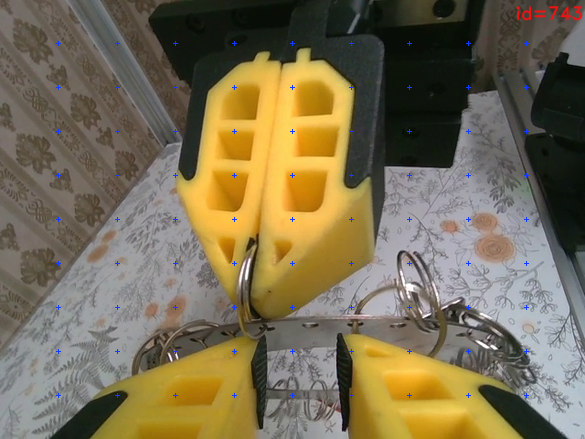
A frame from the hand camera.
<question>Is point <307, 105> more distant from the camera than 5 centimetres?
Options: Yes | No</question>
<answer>Yes</answer>
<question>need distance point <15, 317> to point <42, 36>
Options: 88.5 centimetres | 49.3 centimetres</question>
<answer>49.3 centimetres</answer>
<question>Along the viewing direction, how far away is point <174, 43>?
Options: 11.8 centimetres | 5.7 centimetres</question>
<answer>11.8 centimetres</answer>
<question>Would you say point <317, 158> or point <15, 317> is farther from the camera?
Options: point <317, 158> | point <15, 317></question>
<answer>point <15, 317></answer>
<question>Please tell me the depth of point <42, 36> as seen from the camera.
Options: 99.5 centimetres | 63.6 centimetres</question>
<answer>63.6 centimetres</answer>
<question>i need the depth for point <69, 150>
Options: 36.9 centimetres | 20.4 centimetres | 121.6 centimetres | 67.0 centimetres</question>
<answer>67.0 centimetres</answer>
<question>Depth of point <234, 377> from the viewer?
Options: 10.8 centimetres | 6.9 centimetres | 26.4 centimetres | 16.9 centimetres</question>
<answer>6.9 centimetres</answer>
